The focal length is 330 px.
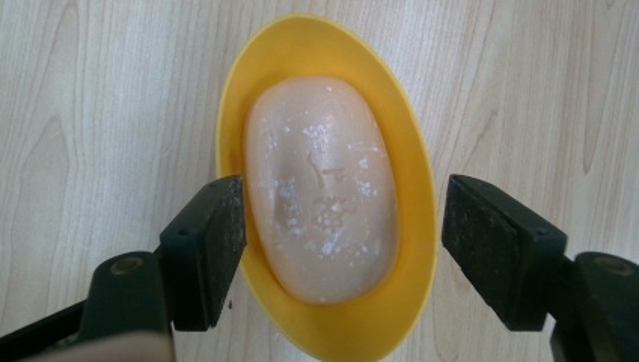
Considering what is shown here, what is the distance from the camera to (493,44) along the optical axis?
171 millimetres

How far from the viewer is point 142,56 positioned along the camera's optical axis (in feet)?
0.54

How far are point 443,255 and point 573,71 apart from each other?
12.0 centimetres

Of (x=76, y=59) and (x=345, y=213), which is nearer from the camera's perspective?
(x=345, y=213)

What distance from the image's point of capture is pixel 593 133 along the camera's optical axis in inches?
6.80

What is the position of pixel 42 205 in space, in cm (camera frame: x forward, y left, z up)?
(16.3, 13.9, -1.3)

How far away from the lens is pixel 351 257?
12.1 cm

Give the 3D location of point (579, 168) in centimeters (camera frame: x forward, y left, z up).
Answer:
(17.2, -13.8, 0.7)

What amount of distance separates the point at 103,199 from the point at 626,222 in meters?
0.27

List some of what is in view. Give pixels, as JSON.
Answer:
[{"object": "yellow dish", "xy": [412, 190]}]

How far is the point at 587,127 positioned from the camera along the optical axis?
17.3cm

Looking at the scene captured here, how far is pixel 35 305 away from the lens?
0.16m

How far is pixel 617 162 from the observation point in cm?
17.3

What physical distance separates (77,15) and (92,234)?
0.11 m

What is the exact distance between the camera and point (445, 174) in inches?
6.67

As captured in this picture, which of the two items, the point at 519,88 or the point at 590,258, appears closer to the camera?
the point at 590,258

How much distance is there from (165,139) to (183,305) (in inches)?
4.71

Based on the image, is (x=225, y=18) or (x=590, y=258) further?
(x=225, y=18)
